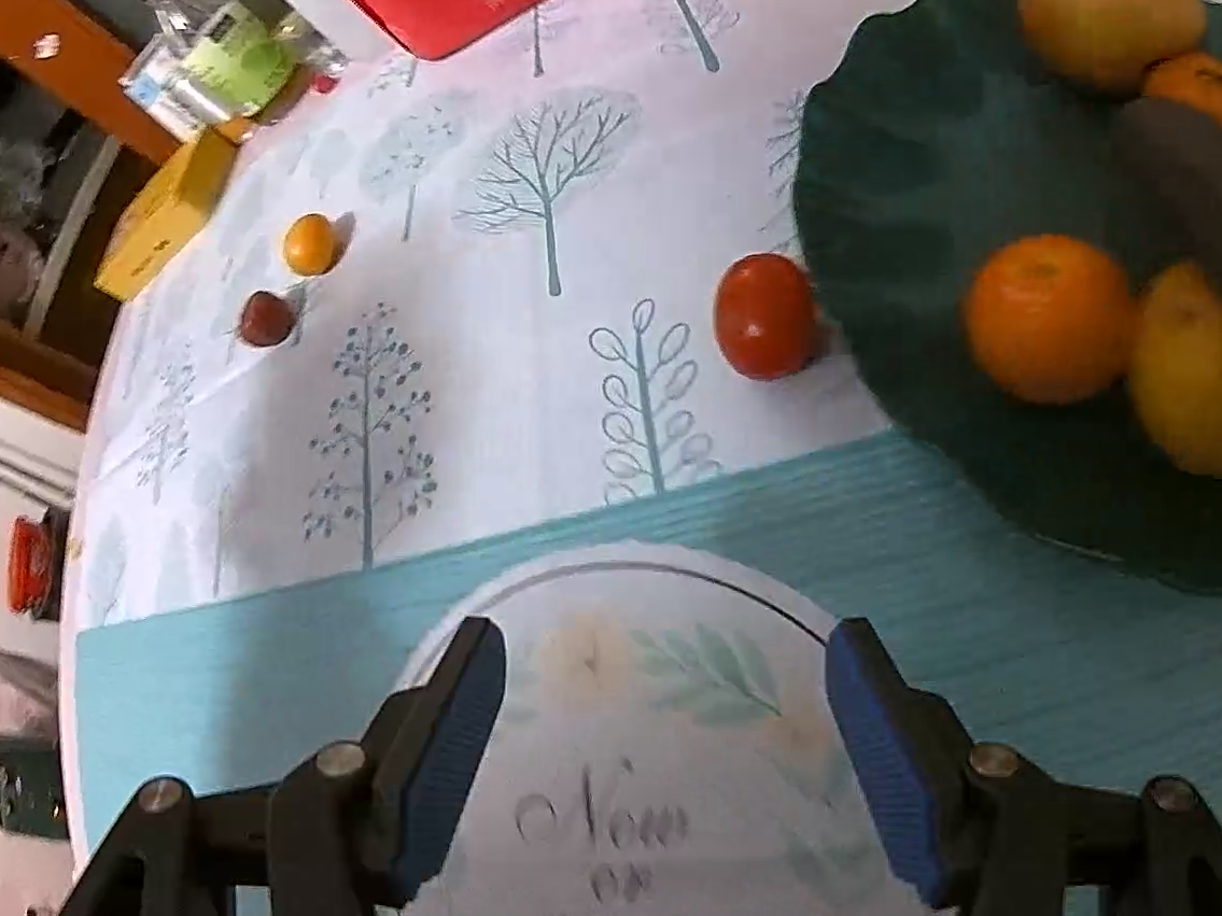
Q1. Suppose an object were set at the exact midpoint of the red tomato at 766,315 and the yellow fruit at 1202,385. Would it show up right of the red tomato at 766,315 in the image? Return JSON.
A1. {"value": "yes"}

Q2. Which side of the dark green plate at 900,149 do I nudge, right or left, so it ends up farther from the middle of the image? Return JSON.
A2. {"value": "left"}

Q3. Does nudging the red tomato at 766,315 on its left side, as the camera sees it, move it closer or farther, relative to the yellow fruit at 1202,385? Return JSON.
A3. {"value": "closer"}

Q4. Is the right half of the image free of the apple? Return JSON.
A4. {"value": "no"}

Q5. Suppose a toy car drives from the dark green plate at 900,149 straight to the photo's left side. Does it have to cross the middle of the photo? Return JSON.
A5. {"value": "yes"}

